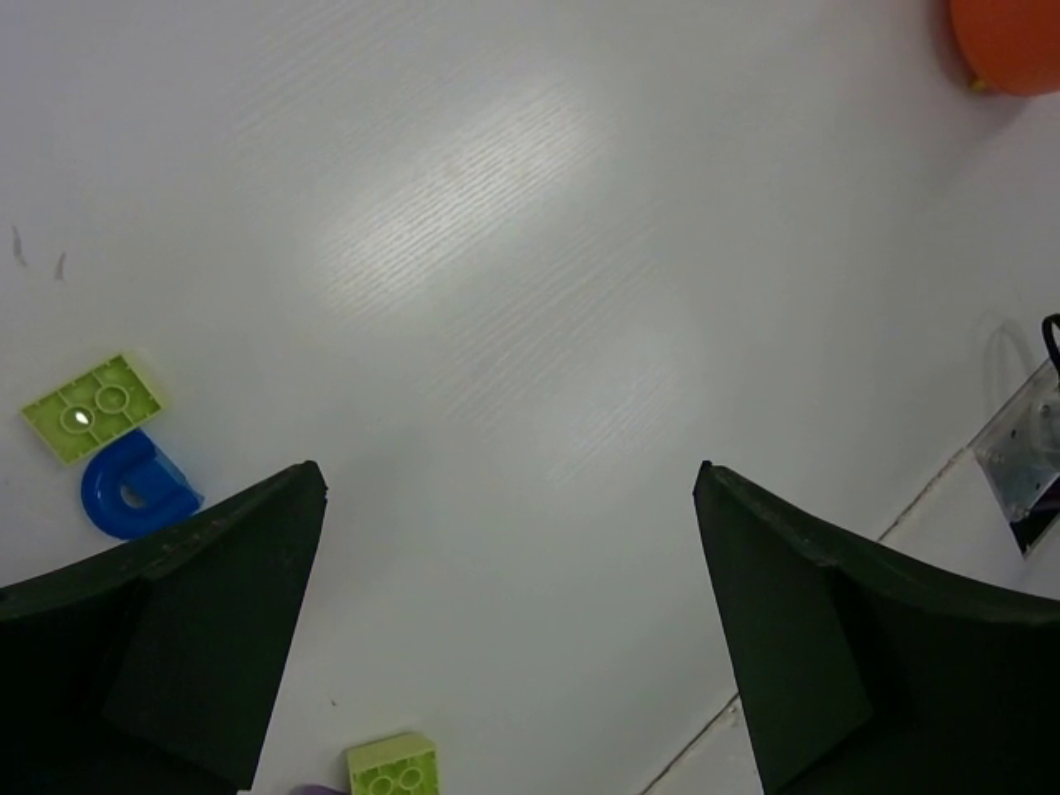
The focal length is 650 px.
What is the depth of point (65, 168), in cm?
28.8
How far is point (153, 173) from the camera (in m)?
0.300
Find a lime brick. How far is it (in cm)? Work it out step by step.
Pixel: (95, 406)
Edges: (74, 380), (111, 441)
Apparent size = sqrt((111 - 74)^2 + (441 - 380)^2) = 71 px
Physical size: about 3.1 cm
Distance from the camera = focal length * physical size / apparent size = 650 * 3.1 / 71 = 28.4 cm
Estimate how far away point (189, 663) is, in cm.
9.3
